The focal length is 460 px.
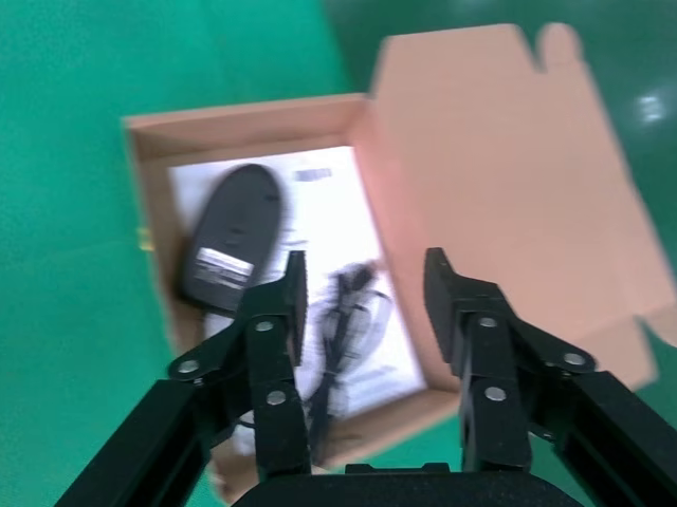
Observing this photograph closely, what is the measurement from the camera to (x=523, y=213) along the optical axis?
36.9 cm

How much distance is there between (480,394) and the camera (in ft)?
0.314

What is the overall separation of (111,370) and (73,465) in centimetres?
5.6

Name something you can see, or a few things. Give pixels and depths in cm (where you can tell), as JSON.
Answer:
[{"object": "mouse", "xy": [231, 238], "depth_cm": 30.7}, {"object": "cord", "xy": [341, 318]}]

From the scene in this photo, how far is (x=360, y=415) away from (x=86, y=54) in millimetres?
328

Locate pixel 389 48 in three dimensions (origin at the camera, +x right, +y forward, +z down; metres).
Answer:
(0.038, 0.347, -0.154)

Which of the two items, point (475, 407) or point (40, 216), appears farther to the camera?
point (40, 216)

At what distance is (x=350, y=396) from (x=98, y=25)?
1.088 feet

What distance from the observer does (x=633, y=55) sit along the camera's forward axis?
0.555 metres

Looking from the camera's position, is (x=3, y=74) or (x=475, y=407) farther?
(x=3, y=74)

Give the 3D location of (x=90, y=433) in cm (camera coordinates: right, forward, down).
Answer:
(-14.8, 27.1, 10.7)

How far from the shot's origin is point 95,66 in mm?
330

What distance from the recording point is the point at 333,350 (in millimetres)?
340

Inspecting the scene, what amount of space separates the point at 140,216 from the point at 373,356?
19.7 cm

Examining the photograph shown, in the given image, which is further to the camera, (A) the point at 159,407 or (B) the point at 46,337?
(B) the point at 46,337

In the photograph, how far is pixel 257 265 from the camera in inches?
12.16

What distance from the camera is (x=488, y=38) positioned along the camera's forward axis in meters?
0.382

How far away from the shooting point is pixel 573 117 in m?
0.404
